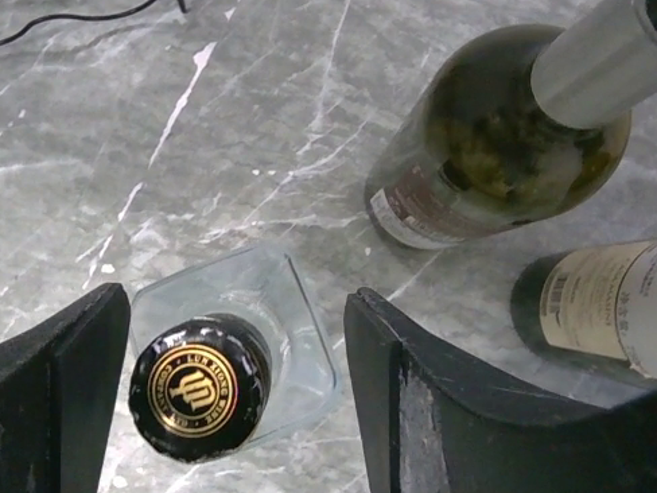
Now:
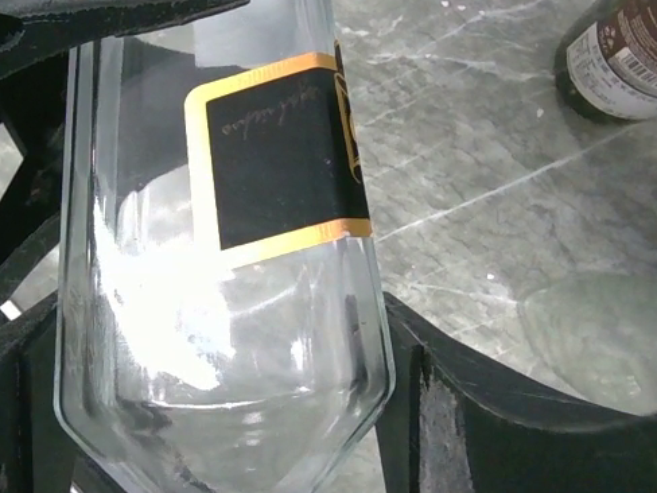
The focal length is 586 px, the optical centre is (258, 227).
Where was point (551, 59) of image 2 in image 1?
[362, 202]
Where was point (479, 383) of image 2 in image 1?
on the gripper
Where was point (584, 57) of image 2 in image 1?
[385, 213]
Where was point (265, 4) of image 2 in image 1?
hidden
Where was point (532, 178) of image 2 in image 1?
hidden
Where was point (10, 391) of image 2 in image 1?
on the gripper
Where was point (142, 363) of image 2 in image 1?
out of view
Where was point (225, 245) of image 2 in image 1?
out of view
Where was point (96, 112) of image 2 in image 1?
out of view
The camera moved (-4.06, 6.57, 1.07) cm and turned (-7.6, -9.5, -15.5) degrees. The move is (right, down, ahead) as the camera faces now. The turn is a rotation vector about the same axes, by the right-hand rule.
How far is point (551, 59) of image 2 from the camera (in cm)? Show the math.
Match in image 1: (362, 202)
Lens distortion: small
Without the rotation = (362, 202) rotated by (7.6, 9.5, 15.5) degrees = (481, 165)
Parallax in y = 165 - 59 = 106 px
Pixels from centre = 165 - 227 = -62 px
Depth = (focal length · move down - pixels from centre · move ahead) / parallax = (586 · 6.57 - (-62) · 1.07) / 106 = (3850.02 - (-66.34)) / 106 = 3916.36 / 106 = 36.9 cm
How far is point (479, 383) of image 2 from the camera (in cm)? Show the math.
Match in image 1: it moves with the camera, so can't triangulate
Depth ≈ 8.2 cm
